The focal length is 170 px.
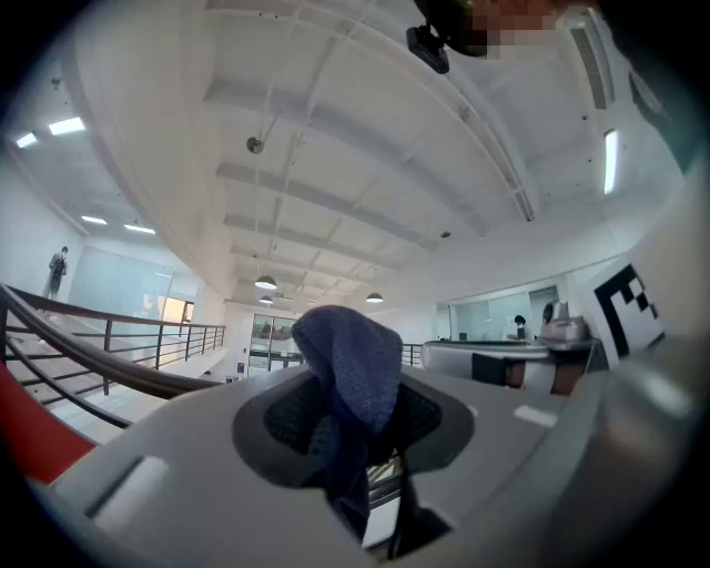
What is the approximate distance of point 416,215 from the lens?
9.730 ft

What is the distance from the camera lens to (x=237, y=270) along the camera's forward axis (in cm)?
523.4

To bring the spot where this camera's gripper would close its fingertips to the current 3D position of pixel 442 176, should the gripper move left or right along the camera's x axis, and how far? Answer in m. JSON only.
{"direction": "right", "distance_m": 1.266}

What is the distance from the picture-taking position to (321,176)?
2.267 metres

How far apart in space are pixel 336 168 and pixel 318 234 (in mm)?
1807

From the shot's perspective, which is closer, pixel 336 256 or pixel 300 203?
pixel 300 203

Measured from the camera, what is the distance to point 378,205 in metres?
2.807

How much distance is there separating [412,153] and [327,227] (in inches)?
89.63

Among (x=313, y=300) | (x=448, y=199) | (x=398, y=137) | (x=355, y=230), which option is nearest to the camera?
(x=398, y=137)

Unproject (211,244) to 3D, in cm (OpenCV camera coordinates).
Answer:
(-302.1, -84.8, 282.8)

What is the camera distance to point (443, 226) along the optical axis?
317.4 centimetres

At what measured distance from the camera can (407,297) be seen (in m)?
4.542

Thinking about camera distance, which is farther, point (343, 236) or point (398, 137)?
point (343, 236)

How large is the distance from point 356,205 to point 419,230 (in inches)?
59.70

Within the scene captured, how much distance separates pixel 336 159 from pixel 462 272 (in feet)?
10.705

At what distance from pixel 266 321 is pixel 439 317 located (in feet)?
20.557

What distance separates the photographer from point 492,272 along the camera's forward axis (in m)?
2.733

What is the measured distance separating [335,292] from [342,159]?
556.0 cm

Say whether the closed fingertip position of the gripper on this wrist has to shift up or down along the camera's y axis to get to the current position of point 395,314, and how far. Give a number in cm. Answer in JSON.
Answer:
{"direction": "down", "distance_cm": 91.1}

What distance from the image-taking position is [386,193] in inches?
99.78

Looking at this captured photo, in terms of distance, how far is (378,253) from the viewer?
4423 millimetres

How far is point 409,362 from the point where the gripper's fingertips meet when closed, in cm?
502.5

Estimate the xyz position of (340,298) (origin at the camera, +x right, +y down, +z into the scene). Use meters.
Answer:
(-0.648, 0.659, 7.525)

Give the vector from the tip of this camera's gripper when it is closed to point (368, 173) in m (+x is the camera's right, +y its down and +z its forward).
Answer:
(0.208, -1.695, 2.070)

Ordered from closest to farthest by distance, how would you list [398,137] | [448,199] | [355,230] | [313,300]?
[398,137] → [448,199] → [355,230] → [313,300]

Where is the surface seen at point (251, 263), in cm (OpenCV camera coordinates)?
(-328.6, -67.7, 479.5)

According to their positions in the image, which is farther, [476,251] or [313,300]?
[313,300]
